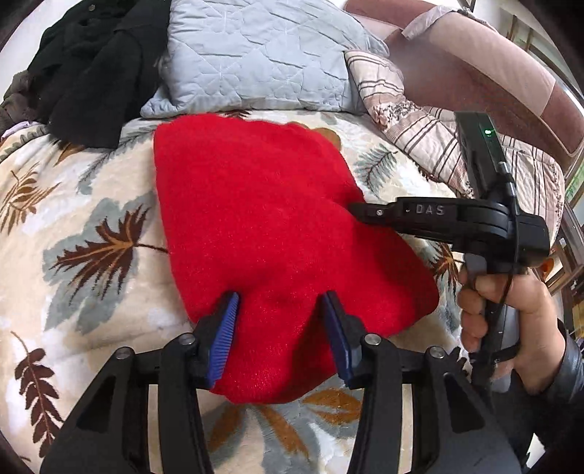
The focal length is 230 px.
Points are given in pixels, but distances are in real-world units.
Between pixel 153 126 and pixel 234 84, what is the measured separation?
151 mm

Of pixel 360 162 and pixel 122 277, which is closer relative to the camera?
pixel 122 277

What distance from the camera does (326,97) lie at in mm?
423

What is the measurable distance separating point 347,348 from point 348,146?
0.358 metres

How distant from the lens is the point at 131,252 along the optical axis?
16.1 cm

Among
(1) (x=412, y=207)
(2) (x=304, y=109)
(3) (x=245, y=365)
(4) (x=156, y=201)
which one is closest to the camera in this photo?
(3) (x=245, y=365)

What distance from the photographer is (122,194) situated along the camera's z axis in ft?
0.640

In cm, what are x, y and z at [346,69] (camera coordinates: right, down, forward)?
(15.8, -40.5, 41.1)

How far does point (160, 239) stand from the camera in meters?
0.177

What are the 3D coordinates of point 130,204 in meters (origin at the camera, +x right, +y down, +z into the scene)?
(-0.154, -0.034, 0.191)

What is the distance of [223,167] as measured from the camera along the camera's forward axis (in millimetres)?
162

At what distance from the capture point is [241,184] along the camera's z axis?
156 mm

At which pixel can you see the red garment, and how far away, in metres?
(270, 233), 0.139 metres

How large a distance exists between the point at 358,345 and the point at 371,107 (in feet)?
1.684

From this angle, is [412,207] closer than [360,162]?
Yes

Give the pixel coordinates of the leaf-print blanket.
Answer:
(73, 226)

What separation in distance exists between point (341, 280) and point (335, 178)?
0.356 feet

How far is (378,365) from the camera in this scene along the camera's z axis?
6.0 cm

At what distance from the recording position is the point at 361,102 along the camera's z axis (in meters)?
0.466
